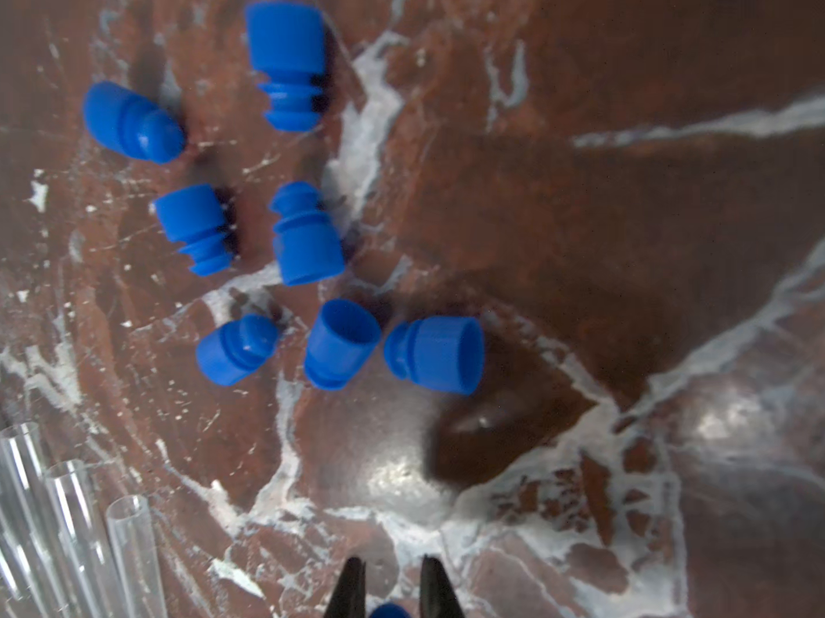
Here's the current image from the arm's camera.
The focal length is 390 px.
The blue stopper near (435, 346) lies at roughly eight centimetres from the camera.
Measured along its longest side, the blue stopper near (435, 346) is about two centimetres.
